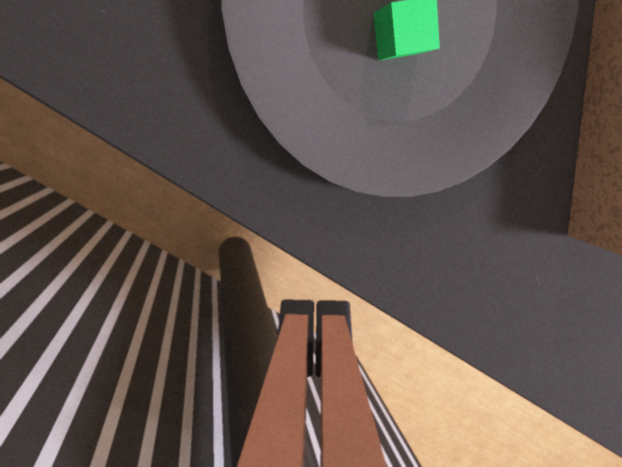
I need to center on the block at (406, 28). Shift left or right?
Right
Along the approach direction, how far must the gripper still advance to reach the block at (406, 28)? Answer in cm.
19.6 cm
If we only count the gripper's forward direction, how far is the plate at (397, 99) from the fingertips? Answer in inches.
8.3 in
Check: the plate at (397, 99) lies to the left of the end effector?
No
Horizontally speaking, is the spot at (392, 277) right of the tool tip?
Yes
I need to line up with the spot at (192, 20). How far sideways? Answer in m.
Left by 0.079 m
